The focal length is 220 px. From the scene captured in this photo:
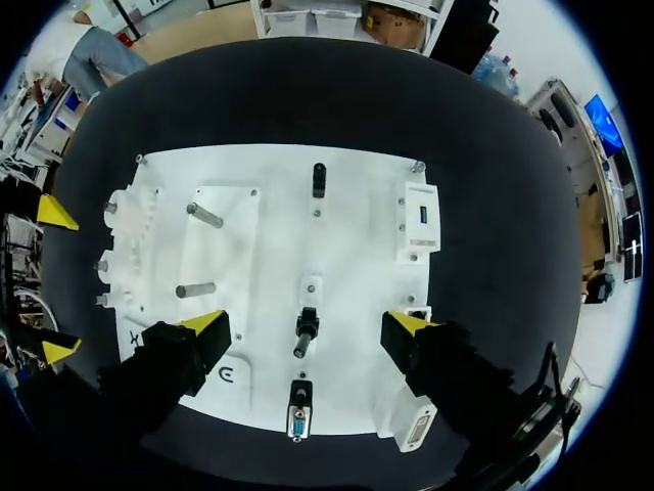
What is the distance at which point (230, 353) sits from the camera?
145mm

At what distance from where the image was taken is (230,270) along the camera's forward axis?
0.496 feet

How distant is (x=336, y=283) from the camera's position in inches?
6.00

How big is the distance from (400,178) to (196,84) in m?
0.274

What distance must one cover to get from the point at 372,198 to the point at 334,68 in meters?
0.175

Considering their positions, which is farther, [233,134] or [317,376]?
[233,134]

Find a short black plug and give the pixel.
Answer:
(304, 329)

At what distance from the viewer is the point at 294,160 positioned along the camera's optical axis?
169mm

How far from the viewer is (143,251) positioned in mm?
152

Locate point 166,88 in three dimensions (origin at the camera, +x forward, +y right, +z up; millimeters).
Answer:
(198, -218, 221)

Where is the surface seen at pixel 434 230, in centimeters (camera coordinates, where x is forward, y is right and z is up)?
(13.7, 8.4, 0.6)

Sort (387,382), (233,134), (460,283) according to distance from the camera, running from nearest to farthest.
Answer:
(387,382), (460,283), (233,134)

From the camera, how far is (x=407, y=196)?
0.142m

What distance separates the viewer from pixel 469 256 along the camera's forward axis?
6.28 inches

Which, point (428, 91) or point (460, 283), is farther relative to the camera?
point (428, 91)

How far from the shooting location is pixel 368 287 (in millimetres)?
152

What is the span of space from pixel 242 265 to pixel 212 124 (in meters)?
0.151

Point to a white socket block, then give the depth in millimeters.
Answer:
(421, 226), 138 millimeters
